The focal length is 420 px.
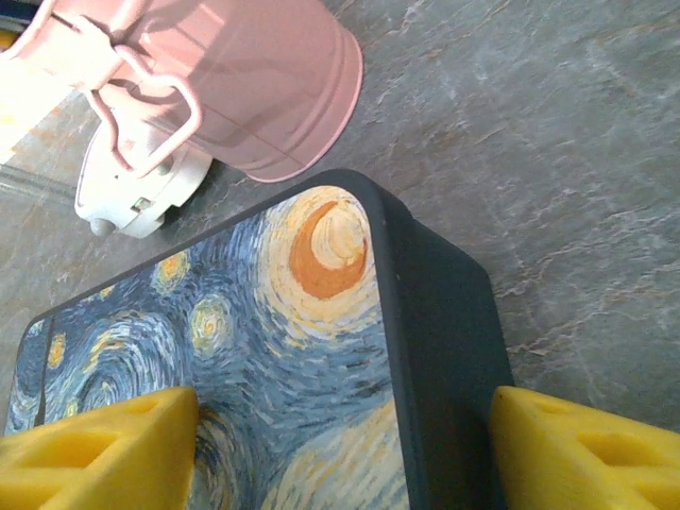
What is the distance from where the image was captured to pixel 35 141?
510 mm

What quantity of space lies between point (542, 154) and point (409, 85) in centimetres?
6.8

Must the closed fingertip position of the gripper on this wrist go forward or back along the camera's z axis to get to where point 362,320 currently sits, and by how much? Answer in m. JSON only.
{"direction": "back", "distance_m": 0.019}

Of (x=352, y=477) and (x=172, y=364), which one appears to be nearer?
(x=352, y=477)

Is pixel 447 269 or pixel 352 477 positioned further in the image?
pixel 447 269

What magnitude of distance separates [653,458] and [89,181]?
0.954ft

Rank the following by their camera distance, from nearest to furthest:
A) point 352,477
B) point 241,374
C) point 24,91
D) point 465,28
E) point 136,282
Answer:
1. point 352,477
2. point 241,374
3. point 136,282
4. point 465,28
5. point 24,91

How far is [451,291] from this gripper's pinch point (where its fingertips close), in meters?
0.037

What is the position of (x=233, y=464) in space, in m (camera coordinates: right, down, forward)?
(-0.023, 0.044, 0.085)

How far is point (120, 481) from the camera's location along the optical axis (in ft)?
0.207

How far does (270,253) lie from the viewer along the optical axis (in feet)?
0.306

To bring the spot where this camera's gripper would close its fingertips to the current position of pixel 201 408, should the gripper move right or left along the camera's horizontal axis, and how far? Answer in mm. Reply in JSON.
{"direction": "left", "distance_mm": 33}

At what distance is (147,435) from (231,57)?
0.403 feet

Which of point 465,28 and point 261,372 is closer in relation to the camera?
point 261,372

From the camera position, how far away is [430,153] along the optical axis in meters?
0.164

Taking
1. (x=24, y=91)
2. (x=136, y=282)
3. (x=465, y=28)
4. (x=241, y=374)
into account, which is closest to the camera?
(x=241, y=374)

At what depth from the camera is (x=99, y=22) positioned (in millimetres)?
120

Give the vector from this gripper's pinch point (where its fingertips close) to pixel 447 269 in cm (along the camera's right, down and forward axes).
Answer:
(2.5, -3.1, 1.0)

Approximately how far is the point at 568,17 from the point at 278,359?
0.151 metres

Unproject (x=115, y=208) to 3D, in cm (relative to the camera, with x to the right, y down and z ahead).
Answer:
(-12.7, -2.4, 22.8)

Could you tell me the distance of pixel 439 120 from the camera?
165mm

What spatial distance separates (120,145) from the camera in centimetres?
25.7

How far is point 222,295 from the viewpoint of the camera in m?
0.100

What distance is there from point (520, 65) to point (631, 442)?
0.130 metres

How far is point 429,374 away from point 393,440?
15 mm

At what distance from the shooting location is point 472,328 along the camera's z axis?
4.17 inches

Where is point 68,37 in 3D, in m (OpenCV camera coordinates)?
(-0.081, -0.063, 0.121)
